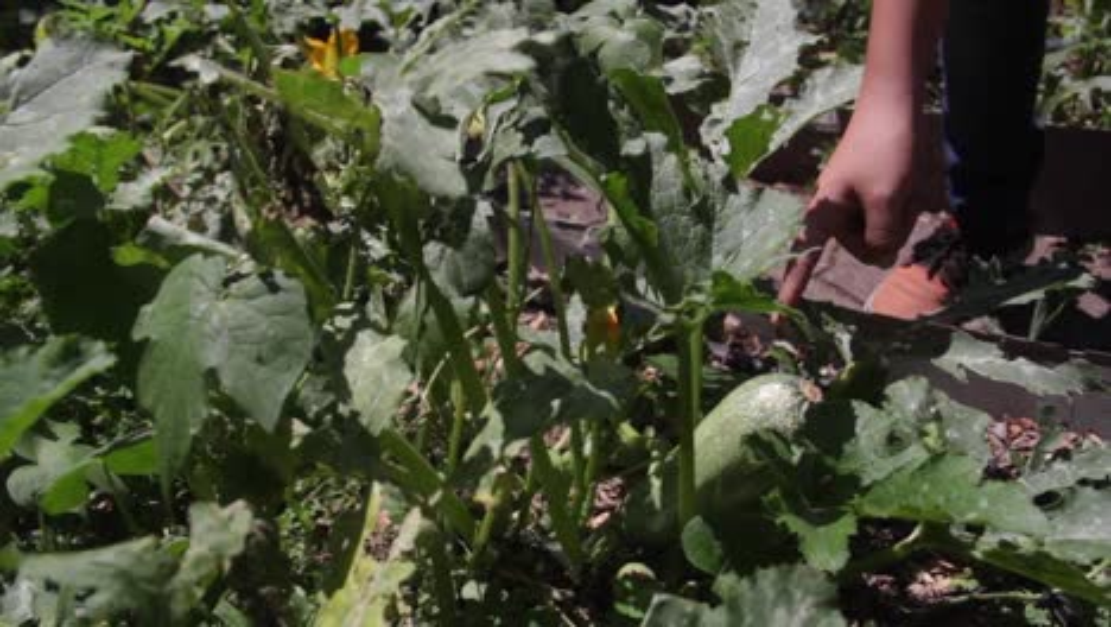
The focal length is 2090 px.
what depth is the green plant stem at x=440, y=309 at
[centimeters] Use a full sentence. From the viewpoint of this photo, the green plant stem at x=440, y=309 is 163.9 cm away.
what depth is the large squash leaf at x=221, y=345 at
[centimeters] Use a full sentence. From the viewpoint of this photo, the large squash leaf at x=221, y=345 is 148.2 cm away.
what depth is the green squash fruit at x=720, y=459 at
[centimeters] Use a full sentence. From the viewpoint of this photo, the green squash fruit at x=720, y=459 is 182.7 cm away.
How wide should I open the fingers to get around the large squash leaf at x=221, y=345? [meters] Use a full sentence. The large squash leaf at x=221, y=345 is roughly 0.142 m across.
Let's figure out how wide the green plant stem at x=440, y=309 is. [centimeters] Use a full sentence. The green plant stem at x=440, y=309 is roughly 1.6 cm across.
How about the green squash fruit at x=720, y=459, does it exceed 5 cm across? yes
